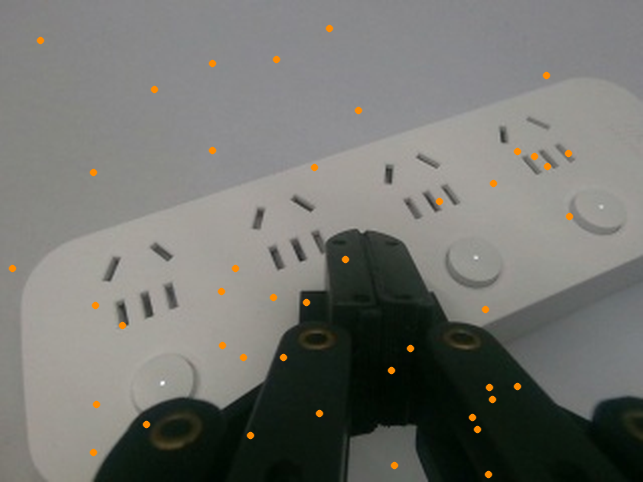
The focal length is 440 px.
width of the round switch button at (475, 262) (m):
0.015
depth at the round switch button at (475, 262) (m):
0.117
